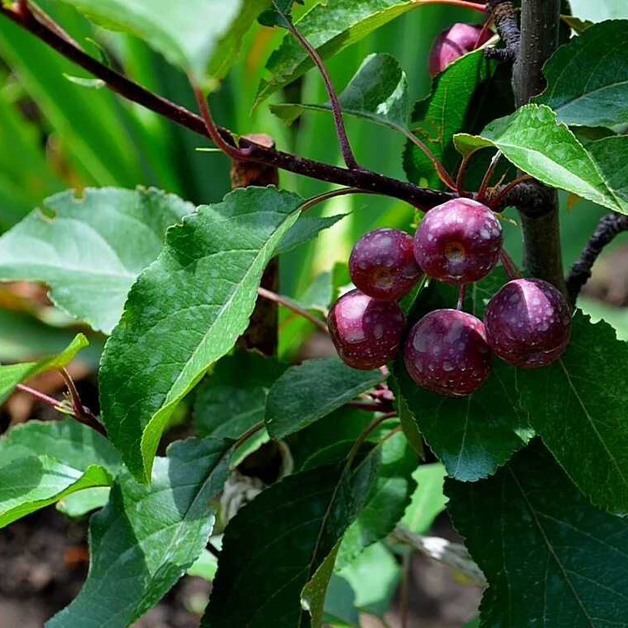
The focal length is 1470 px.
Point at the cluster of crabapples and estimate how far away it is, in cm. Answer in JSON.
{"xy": [445, 331], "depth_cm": 39.9}
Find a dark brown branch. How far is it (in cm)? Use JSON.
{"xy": [595, 249], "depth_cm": 49.0}
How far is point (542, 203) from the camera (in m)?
0.431
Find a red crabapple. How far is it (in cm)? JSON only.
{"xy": [458, 241], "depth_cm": 37.7}
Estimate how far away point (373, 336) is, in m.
0.407
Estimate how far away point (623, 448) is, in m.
0.412
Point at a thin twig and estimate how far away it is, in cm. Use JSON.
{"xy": [330, 92], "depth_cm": 40.4}
